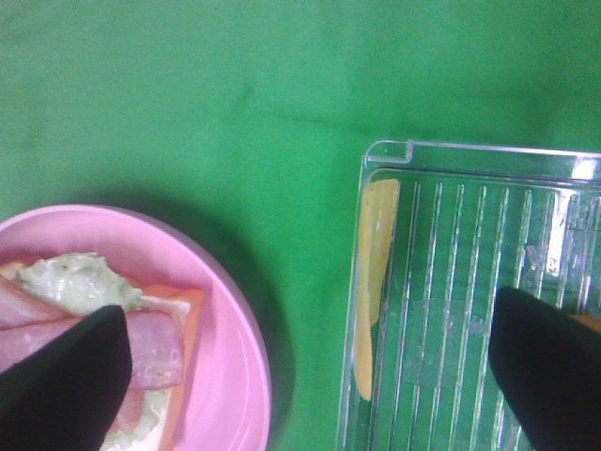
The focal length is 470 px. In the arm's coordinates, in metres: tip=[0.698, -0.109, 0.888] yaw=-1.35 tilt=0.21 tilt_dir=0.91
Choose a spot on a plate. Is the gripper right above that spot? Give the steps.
Plate: at (228, 399)
Going straight down, the gripper lands at: (330, 211)
Offset right in the image ≈ -0.059 m
Offset up in the image ≈ -0.115 m
Image right, in the arm's axes = (cos(yaw), sin(yaw)) = (cos(-1.35), sin(-1.35)) = (0.219, -0.976)
Image up, in the arm's axes = (-sin(yaw), cos(yaw)) = (0.976, 0.219)
Move = offset right × image right + offset up × image up = -0.059 × (0.219, -0.976) + (-0.115) × (0.976, 0.219) = (-0.125, 0.032) m
New position = tip + move = (0.698, -0.109) + (-0.125, 0.032) = (0.573, -0.077) m
Length of the move = √((-0.125)² + 0.032²) = 0.129 m
Lined up (within 0.02 m)? 0.129 ≥ 0.02, so no
